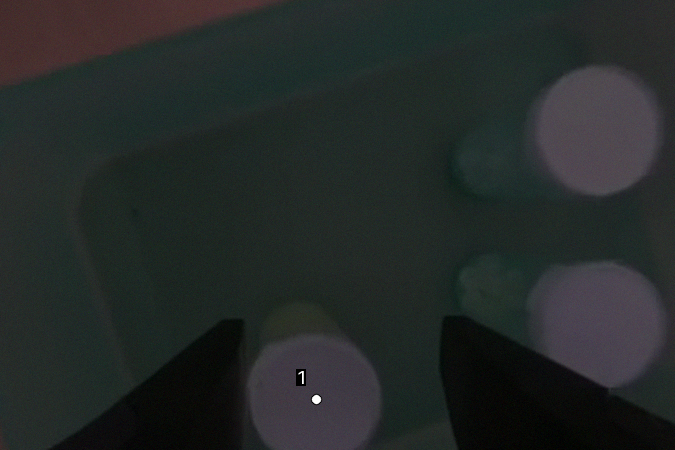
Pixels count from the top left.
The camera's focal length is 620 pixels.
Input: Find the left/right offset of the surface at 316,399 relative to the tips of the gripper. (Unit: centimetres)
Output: Left 0.6 centimetres
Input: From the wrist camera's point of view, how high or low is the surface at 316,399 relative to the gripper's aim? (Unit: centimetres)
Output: Down 0.6 centimetres
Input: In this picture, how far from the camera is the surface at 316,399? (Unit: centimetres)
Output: 10.4 centimetres
